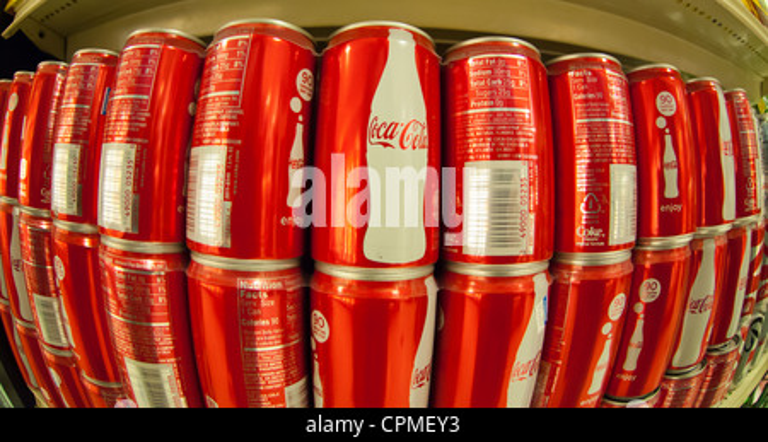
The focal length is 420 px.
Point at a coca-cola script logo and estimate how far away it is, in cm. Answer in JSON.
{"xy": [398, 133], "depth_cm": 17.7}
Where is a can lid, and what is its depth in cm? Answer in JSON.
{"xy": [374, 272], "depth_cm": 18.2}
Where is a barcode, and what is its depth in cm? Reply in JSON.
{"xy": [209, 197], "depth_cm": 18.6}
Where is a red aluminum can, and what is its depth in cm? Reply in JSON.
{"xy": [378, 149], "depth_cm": 17.7}
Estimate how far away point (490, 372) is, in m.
0.197
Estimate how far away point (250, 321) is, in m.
0.188
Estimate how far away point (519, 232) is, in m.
0.186
